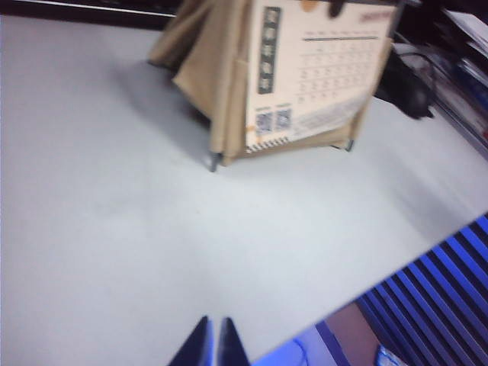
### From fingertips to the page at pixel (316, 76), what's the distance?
23.9 cm

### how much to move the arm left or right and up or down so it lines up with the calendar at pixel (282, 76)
Right 3.1 cm; up 2.4 cm

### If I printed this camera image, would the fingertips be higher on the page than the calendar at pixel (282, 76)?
No

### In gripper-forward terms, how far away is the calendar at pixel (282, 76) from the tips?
20.2 cm

